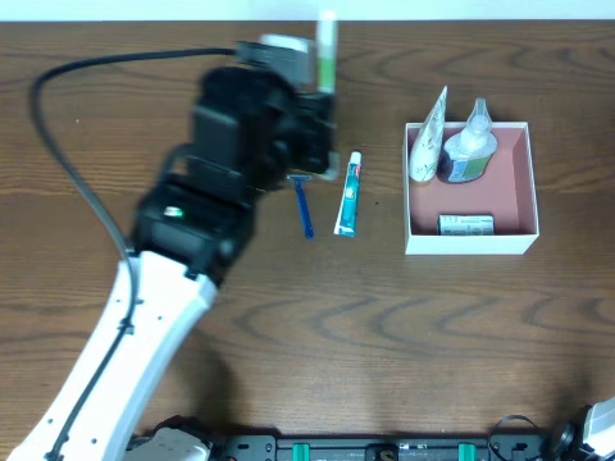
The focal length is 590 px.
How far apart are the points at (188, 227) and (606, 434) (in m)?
0.50
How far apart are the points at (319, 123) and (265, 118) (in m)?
0.10
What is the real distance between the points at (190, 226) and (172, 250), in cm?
2.3
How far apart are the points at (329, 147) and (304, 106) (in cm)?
4.8
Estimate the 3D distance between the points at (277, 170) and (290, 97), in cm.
9.1
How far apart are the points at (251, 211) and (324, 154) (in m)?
0.12
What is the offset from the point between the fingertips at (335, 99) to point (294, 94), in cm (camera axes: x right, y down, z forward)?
-4.0, 0.8, -5.9
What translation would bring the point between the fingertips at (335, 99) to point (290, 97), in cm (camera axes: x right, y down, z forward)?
-4.3, 1.4, -6.9
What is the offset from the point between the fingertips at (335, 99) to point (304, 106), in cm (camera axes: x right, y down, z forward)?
-2.8, 2.7, -8.5
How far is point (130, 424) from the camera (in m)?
0.43
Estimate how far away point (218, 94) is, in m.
0.46
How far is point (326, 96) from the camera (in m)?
0.61
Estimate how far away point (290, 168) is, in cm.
55.9
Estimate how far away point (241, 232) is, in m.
0.48
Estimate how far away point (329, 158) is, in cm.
57.6
